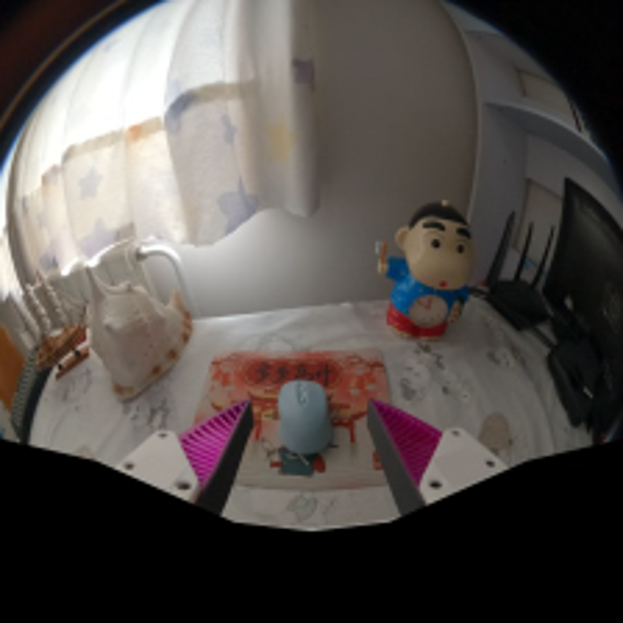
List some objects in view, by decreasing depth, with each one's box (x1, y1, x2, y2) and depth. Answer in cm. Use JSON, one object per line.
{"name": "red mouse pad", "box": [195, 348, 389, 490], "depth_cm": 33.0}
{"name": "cartoon boy figurine", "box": [378, 200, 473, 339], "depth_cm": 32.9}
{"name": "light blue computer mouse", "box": [278, 381, 334, 453], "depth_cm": 25.3}

